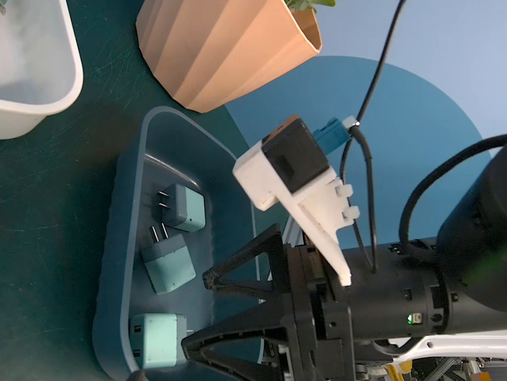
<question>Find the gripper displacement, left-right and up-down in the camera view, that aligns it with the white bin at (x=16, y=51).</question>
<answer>17.3 centimetres to the left / 8.2 centimetres up</answer>
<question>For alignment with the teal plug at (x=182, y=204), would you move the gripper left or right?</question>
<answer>Left</answer>
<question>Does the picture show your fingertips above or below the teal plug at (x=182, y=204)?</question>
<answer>Below</answer>
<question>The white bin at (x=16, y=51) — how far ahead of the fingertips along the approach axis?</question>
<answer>20.3 centimetres</answer>
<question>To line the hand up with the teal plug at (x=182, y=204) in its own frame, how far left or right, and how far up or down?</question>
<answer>4.6 centimetres to the left / 5.8 centimetres down</answer>
